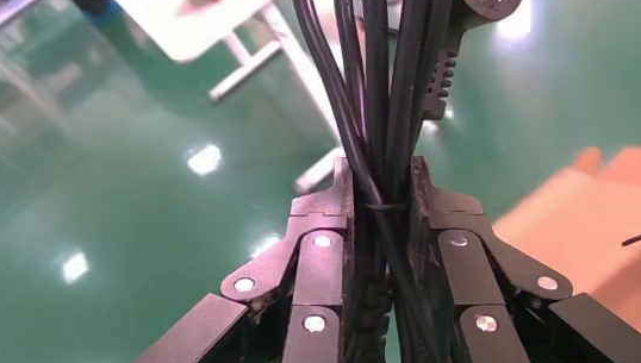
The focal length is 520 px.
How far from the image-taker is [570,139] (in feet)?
5.004

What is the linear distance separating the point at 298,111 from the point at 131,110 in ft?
3.695

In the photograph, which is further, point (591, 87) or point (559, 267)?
point (591, 87)

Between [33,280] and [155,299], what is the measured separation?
72.9cm

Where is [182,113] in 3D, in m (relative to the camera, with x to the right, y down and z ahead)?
(-0.677, -0.338, 2.607)

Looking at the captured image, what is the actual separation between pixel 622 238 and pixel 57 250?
2.365 meters

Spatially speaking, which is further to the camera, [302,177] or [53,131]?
[53,131]

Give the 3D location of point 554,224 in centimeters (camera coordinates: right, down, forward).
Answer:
(26.6, 4.9, 57.4)

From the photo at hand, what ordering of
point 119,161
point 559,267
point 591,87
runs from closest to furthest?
point 559,267 → point 591,87 → point 119,161

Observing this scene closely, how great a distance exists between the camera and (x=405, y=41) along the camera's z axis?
12.8 cm

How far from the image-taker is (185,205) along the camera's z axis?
2.154 metres

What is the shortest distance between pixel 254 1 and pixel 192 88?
4.848ft

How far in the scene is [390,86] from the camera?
14.0cm

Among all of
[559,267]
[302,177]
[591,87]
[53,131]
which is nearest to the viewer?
[559,267]

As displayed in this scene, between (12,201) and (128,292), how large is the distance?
123.3cm

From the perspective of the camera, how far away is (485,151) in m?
1.640

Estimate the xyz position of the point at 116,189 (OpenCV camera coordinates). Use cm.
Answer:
(-93.5, 3.7, 244.0)

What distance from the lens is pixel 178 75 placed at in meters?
2.868

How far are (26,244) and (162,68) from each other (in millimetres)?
1172

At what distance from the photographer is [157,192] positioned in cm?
229.4

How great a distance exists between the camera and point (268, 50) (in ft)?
8.518

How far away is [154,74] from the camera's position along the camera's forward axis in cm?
300.8

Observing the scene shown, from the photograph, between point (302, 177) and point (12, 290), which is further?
point (12, 290)
